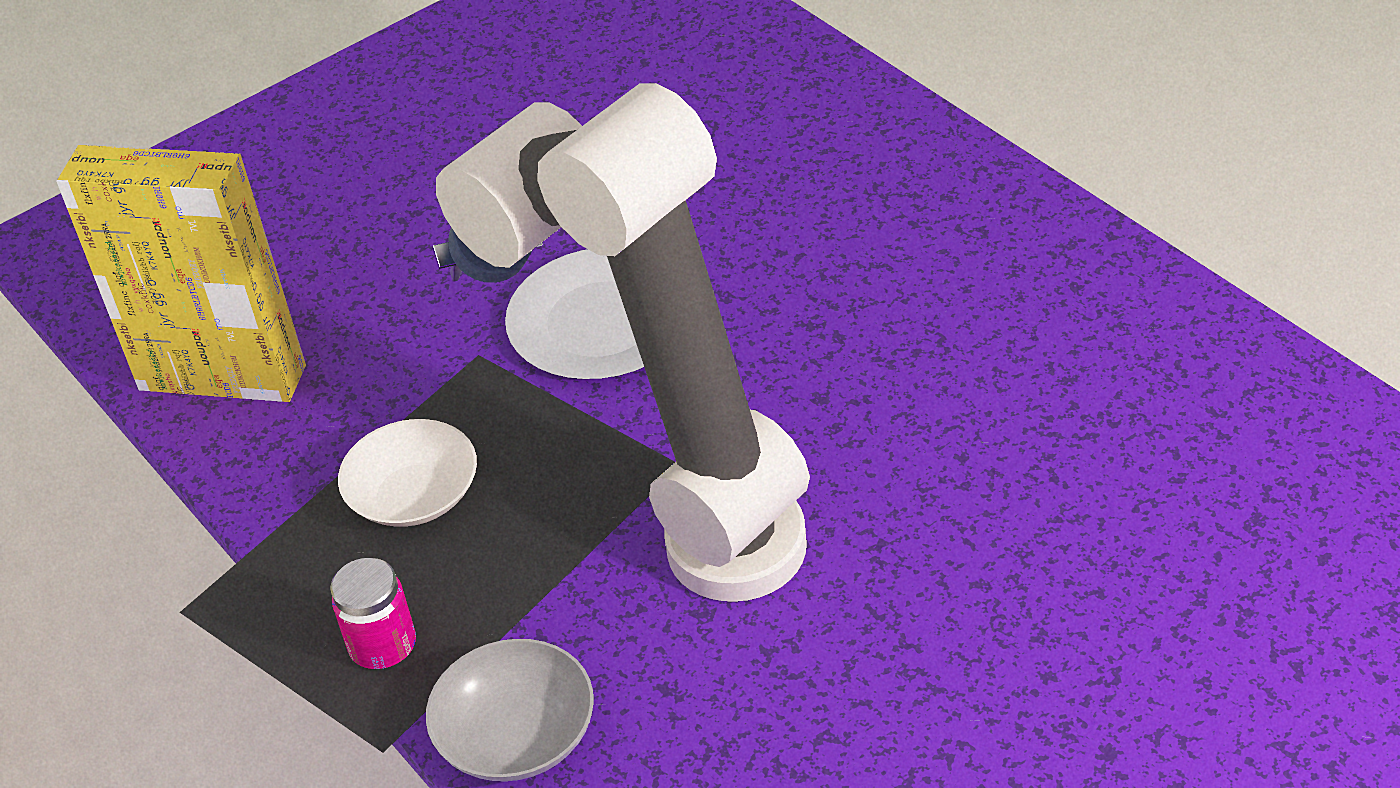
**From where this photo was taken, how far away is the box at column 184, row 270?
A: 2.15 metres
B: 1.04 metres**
A

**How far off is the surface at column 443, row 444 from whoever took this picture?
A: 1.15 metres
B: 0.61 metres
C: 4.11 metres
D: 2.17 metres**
D

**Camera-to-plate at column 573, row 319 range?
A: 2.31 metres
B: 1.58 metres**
A

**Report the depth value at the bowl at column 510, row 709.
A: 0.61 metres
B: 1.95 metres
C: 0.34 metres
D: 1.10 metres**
B

